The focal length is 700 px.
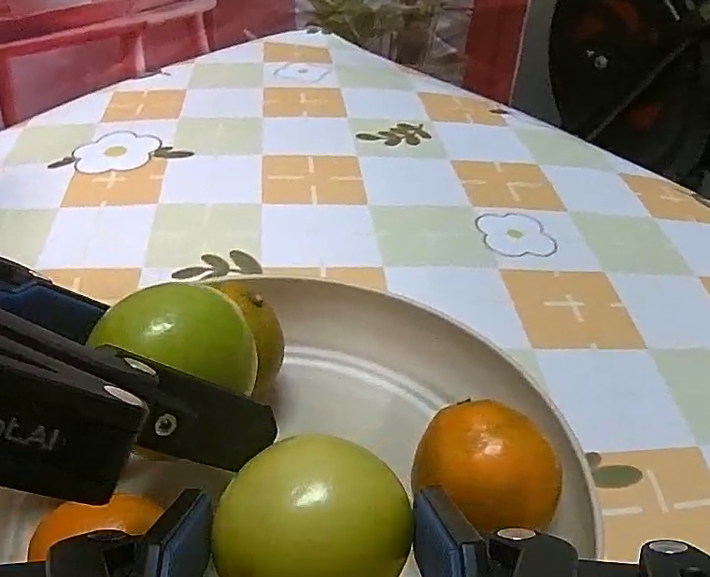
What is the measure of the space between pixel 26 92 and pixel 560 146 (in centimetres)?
72.9

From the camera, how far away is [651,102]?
1142 mm

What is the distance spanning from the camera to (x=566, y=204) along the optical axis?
1.247ft

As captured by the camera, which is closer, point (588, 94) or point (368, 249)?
point (368, 249)

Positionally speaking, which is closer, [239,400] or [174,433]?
[174,433]

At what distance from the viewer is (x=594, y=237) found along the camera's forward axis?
35.4cm

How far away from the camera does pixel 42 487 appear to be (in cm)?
10.0

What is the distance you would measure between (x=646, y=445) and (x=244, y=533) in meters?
0.174

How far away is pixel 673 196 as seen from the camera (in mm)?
403

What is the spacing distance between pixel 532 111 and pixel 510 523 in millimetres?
1463

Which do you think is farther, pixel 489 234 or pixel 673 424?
pixel 489 234

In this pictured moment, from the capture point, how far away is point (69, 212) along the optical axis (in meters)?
0.350

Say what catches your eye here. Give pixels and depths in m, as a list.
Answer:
- green apple (181,333): 0.168 m

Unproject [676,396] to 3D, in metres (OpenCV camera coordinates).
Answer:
(0.134, 0.042, 0.265)

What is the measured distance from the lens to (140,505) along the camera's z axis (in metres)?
0.171

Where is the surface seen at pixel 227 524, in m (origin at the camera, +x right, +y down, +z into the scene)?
(-0.025, 0.047, 0.133)

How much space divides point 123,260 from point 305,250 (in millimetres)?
86

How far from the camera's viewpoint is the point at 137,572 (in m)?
0.098
